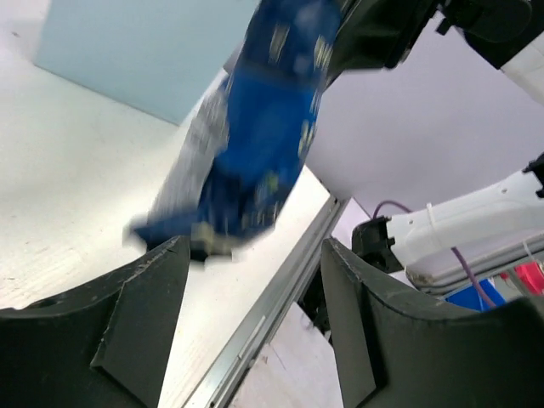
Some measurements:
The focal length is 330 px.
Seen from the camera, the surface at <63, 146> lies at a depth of 397 mm.
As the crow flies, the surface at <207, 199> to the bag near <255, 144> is 40 mm.
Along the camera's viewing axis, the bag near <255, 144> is 174 mm out.
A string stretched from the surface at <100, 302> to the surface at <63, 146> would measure 393 mm.
